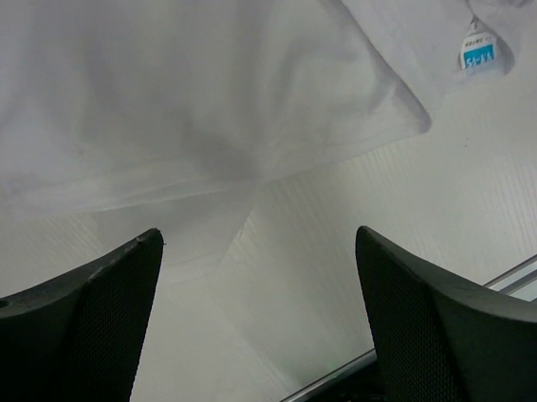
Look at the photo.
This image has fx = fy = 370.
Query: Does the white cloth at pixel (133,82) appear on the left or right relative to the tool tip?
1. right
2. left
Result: 2
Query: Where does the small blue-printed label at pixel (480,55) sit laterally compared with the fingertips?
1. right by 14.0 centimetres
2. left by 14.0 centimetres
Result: 1
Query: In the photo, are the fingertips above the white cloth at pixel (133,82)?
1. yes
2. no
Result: 2
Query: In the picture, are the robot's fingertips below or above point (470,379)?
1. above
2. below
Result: 1
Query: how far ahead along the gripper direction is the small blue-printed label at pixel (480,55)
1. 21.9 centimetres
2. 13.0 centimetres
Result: 2
